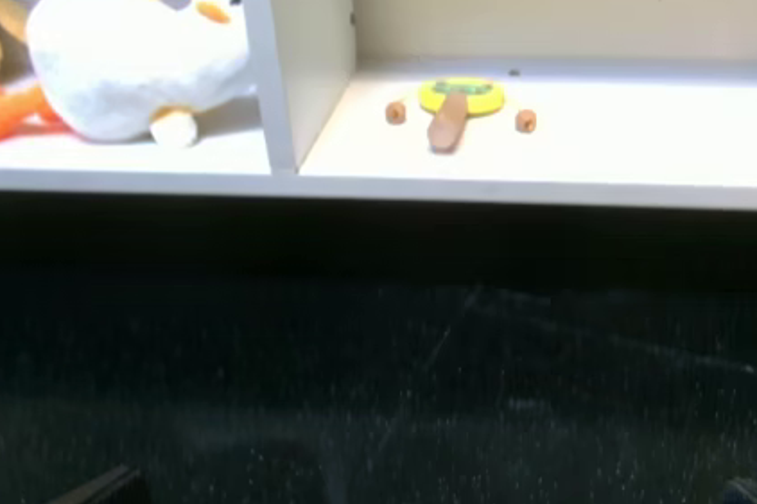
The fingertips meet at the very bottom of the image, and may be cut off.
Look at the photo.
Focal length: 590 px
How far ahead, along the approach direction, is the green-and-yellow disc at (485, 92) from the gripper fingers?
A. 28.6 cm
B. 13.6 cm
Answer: A
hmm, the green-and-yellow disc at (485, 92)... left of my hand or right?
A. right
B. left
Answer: A
